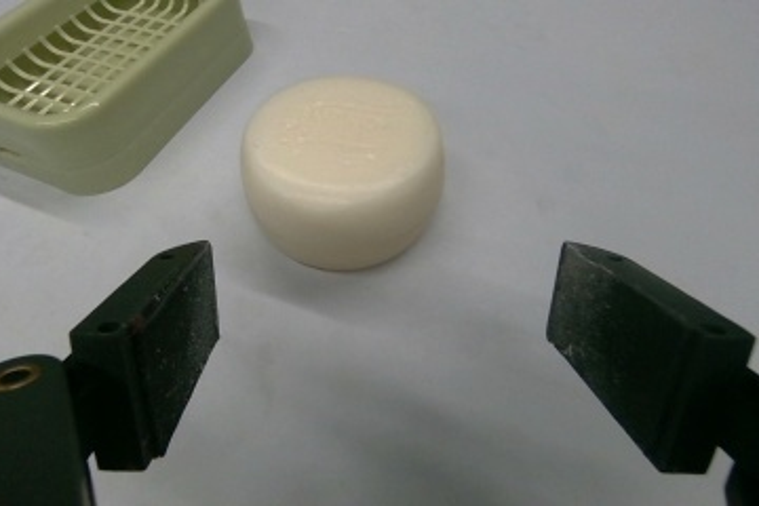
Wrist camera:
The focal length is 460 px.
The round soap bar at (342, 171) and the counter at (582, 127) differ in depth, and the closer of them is the round soap bar.
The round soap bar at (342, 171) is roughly 6 centimeters across.
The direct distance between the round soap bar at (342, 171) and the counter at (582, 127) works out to 12 centimeters.
